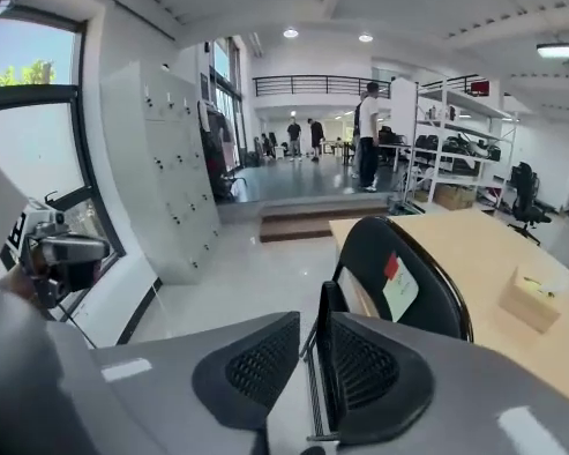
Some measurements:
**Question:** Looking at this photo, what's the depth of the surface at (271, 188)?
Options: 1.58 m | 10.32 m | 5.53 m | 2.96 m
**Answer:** 2.96 m

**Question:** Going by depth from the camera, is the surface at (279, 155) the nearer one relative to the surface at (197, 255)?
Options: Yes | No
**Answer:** No

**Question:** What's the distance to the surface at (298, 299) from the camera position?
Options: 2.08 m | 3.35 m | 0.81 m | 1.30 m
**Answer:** 1.30 m

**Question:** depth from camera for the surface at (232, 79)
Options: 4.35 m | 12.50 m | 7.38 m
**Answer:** 4.35 m

